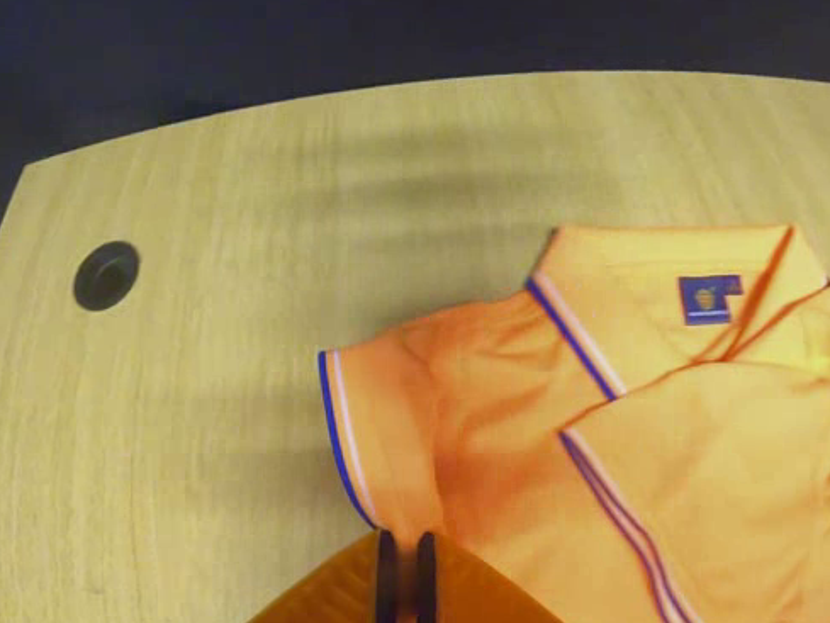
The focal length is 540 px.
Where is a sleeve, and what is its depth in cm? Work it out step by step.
Location: (375, 374)
Endpoints: (328, 435), (435, 432)
Apparent size = √((435 − 328)² + (435 − 432)²) = 107 px
Real size ≈ 3.2 cm
Distance from the camera = focal length × real size / apparent size = 540 × 3.2 / 107 = 16.1 cm
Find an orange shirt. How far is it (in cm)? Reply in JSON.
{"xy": [610, 425], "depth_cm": 25.3}
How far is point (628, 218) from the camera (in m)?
0.313
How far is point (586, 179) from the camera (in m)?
0.329
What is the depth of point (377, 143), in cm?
36.9
